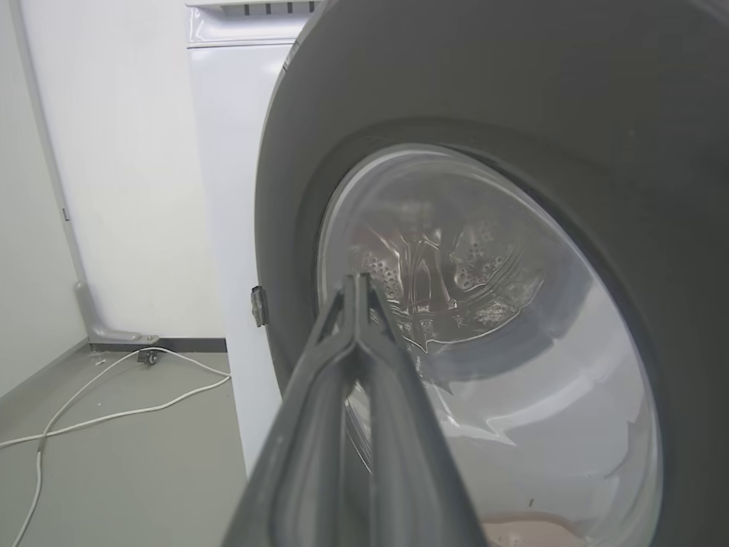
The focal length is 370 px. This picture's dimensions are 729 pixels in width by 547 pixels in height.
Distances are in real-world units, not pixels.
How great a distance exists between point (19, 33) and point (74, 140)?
0.275 meters

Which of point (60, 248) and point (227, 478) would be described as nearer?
point (227, 478)

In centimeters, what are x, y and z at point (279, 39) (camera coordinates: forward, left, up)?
(37.3, 8.7, 24.1)

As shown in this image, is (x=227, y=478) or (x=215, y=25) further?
(x=227, y=478)

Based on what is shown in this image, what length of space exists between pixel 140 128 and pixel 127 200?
0.681ft

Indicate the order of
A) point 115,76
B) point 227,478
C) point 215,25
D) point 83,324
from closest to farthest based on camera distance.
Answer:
1. point 215,25
2. point 227,478
3. point 115,76
4. point 83,324

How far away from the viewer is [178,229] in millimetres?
1056

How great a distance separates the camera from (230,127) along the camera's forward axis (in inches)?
15.85

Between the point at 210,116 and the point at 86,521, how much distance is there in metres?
0.773

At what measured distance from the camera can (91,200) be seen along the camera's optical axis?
1038 mm

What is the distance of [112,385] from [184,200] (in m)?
0.572

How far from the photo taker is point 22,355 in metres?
0.943

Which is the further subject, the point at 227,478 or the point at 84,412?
the point at 84,412

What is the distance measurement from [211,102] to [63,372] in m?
1.118

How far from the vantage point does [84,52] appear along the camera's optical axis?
88.5 cm

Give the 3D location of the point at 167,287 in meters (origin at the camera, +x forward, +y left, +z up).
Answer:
(1.128, 0.599, -0.044)

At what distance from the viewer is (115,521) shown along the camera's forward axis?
674 millimetres

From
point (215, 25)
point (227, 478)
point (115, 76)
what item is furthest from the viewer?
point (115, 76)

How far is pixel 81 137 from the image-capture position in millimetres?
972

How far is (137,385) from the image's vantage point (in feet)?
3.463

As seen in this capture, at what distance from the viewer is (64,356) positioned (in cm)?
108.1

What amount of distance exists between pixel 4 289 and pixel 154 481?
616 mm

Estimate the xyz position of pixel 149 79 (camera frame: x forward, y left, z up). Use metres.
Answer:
(0.909, 0.540, 0.488)
